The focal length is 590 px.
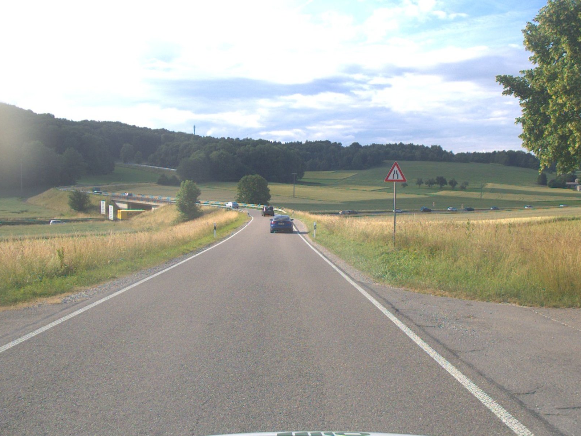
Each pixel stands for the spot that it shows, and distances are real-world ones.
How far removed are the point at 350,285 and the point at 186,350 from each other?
22.5 feet

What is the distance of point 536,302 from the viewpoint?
1047 centimetres

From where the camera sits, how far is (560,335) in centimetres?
778

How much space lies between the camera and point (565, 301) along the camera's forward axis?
1028 cm

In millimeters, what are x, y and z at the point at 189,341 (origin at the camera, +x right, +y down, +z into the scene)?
(-1240, 1444, 7188)

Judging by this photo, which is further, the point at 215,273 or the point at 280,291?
the point at 215,273

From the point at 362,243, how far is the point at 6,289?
18644 millimetres

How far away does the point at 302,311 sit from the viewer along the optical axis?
31.2 ft

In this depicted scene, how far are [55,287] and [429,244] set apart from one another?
10373 millimetres

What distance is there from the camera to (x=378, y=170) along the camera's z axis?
21.8 metres

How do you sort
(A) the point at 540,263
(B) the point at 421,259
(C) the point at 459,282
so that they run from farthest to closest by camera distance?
1. (B) the point at 421,259
2. (C) the point at 459,282
3. (A) the point at 540,263

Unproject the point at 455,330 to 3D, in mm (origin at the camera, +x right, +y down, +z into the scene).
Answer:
(2283, 1482, 8097)

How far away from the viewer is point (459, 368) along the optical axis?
19.5 feet

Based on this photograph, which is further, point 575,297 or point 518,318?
point 575,297

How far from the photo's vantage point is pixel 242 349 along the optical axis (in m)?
6.74

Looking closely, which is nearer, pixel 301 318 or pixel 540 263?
pixel 301 318

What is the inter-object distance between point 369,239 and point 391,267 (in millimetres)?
10849

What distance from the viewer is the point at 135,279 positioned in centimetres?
1475

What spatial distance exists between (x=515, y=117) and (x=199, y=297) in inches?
569

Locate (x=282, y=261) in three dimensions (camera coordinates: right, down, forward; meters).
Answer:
(-0.26, 1.40, 19.80)

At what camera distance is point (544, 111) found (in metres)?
19.5

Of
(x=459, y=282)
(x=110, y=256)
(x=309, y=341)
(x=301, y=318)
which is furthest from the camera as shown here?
(x=110, y=256)

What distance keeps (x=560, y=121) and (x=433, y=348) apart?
14.3 metres
